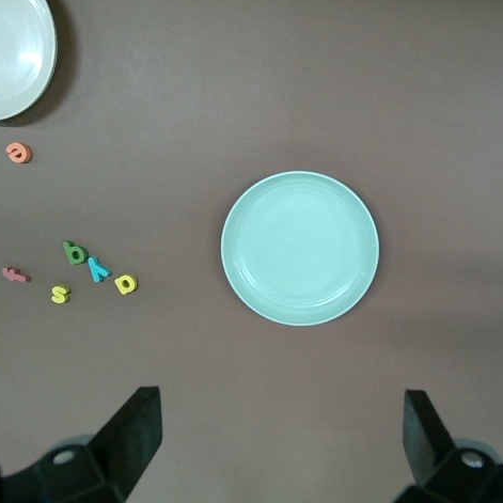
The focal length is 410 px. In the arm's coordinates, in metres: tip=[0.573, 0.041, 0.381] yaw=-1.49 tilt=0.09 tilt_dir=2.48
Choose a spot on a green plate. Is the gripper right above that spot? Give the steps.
Green plate: at (300, 244)
Going straight down, the gripper lands at: (319, 242)
Error right in the image ≈ -0.024 m
Error up in the image ≈ -0.003 m
Image right, in the arm's axes = (cos(yaw), sin(yaw)) = (cos(-1.49), sin(-1.49)) = (0.081, -0.997)
Image up, in the arm's axes = (-sin(yaw), cos(yaw)) = (0.997, 0.081)
Move = error right * image right + error up * image up = -0.024 * (0.081, -0.997) + (-0.003) * (0.997, 0.081) = (-0.005, 0.024) m
New position = tip + move = (0.573, 0.041) + (-0.005, 0.024) = (0.568, 0.065) m
Distance to move = sqrt((-0.005)^2 + 0.024^2) = 0.025 m
Lined up (within 0.02 m)? 0.025 >= 0.02, so no
